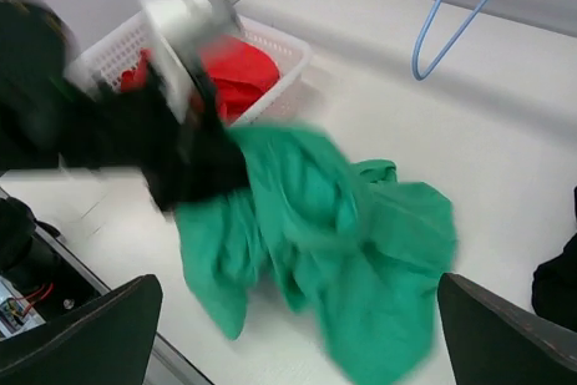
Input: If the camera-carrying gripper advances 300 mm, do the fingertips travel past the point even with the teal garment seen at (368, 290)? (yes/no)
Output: yes
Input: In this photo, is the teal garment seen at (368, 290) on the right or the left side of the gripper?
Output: right
